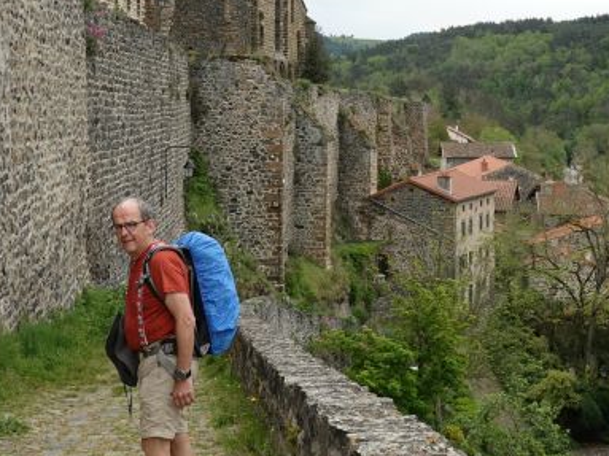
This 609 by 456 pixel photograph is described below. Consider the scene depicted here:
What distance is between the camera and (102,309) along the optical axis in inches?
528

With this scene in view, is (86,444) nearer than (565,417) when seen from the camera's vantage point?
Yes

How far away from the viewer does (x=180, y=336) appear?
477cm

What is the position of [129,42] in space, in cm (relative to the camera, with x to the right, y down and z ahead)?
(-283, -306, 1703)

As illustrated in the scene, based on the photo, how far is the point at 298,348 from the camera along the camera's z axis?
8617mm

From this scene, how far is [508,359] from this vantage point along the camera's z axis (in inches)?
1106

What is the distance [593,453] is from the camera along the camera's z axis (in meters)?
32.4

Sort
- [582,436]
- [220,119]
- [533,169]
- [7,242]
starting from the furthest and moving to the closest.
[533,169]
[582,436]
[220,119]
[7,242]

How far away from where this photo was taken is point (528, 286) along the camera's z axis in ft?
119

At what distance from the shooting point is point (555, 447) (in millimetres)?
24032

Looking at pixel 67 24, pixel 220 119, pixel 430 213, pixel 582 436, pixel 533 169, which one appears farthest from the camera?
pixel 533 169

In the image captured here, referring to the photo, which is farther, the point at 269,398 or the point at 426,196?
the point at 426,196

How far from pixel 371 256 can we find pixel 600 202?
9.47 metres

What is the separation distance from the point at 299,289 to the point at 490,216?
28.3 m

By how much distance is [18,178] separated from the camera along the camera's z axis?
436 inches

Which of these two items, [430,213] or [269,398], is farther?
[430,213]

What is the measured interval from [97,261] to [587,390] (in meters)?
22.3

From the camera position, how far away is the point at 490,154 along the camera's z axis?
74.0 meters

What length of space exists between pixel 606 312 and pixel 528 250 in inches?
137

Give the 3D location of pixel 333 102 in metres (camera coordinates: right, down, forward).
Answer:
(0.99, -4.16, 33.56)

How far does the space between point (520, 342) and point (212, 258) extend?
1059 inches

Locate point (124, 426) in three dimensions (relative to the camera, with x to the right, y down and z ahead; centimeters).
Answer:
(-133, 149, 791)

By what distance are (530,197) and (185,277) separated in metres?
50.6
